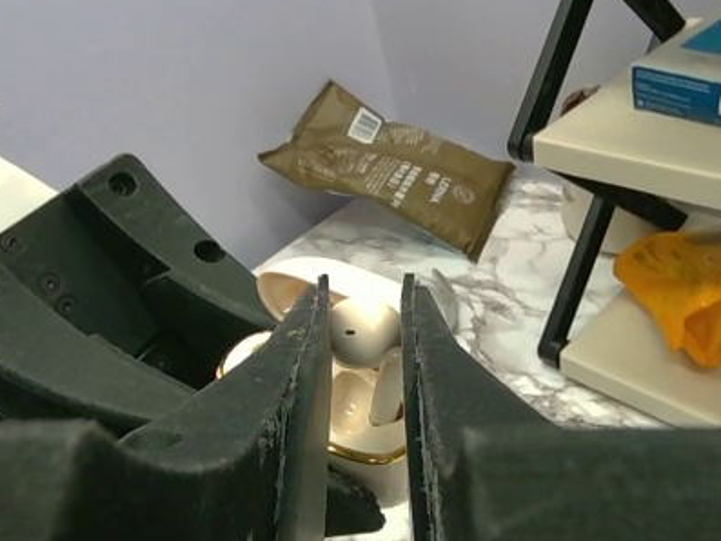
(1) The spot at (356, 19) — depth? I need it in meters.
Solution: 0.918 meters
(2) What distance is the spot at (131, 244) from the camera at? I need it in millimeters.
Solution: 206 millimeters
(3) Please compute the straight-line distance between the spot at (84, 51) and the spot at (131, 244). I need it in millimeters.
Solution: 577 millimeters
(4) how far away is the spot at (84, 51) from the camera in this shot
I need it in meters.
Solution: 0.702 meters
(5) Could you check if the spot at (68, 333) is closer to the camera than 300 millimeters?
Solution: yes
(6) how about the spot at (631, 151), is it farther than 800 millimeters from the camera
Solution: no
